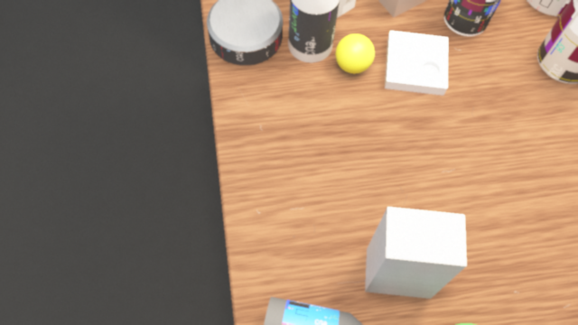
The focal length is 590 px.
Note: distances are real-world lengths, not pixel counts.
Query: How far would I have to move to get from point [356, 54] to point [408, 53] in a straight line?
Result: 2.7 inches.
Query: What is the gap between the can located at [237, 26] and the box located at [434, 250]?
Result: 9.5 inches.
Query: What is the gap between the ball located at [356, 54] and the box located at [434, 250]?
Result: 7.7 inches.
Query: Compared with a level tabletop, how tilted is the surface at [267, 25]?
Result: 0°.
